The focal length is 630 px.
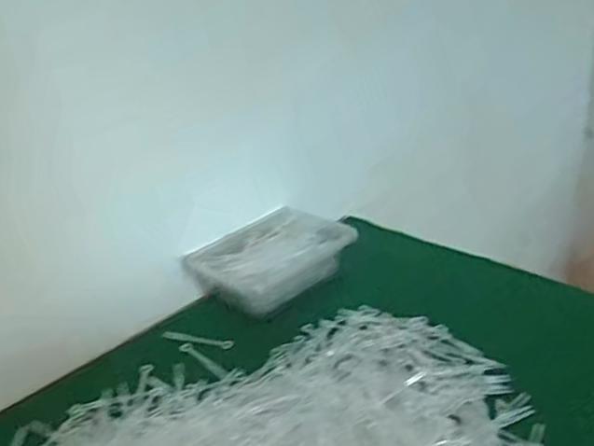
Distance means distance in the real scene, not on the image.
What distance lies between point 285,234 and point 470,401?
12.78 inches

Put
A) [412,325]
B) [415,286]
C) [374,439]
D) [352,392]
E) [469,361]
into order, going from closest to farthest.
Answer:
[374,439] → [352,392] → [469,361] → [412,325] → [415,286]

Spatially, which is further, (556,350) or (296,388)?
(556,350)

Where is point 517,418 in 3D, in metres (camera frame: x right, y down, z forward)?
(0.182, 0.162, 0.519)

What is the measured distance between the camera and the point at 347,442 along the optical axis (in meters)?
0.488

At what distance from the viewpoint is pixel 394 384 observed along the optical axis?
55.4 centimetres

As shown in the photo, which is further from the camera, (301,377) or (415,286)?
(415,286)

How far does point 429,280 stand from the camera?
86.2cm

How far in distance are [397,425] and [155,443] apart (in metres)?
0.197

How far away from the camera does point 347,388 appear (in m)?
0.546

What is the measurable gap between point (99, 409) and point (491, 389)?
1.193ft

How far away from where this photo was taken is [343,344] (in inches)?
24.73

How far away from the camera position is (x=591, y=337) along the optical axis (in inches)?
28.07

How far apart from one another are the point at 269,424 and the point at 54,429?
215 mm

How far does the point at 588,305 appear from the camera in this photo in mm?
697

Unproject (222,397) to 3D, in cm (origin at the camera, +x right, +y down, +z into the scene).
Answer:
(-6.7, 15.7, 56.2)

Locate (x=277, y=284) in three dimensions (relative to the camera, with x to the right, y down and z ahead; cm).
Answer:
(-2.1, 6.7, 68.7)

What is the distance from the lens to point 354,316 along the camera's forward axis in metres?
0.677

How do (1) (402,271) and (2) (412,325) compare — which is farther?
(1) (402,271)

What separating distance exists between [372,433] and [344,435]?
0.022 metres

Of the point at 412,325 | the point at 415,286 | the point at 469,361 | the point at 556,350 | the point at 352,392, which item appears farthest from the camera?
the point at 415,286

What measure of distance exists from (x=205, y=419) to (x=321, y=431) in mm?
101

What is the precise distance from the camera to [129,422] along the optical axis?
1.788 ft
